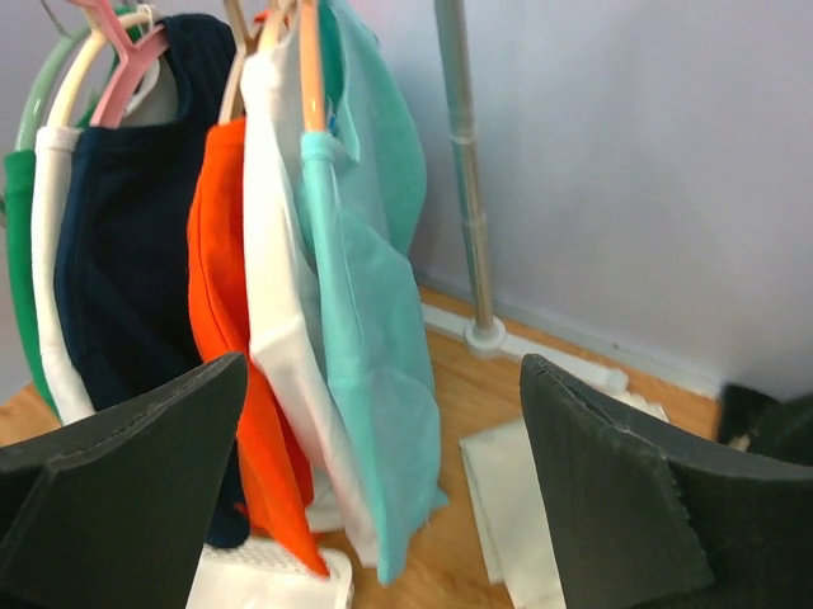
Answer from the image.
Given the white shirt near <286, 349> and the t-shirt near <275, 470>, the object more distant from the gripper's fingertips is the t-shirt.
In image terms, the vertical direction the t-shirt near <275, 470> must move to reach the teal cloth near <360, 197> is up.
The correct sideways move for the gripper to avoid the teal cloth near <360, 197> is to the right.
